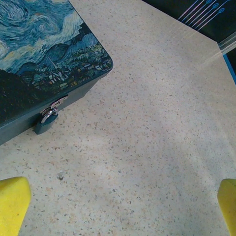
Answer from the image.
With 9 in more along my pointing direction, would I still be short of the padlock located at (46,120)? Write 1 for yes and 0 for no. 0
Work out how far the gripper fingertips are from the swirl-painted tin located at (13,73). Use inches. 5.0 in
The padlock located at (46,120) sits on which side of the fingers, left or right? left
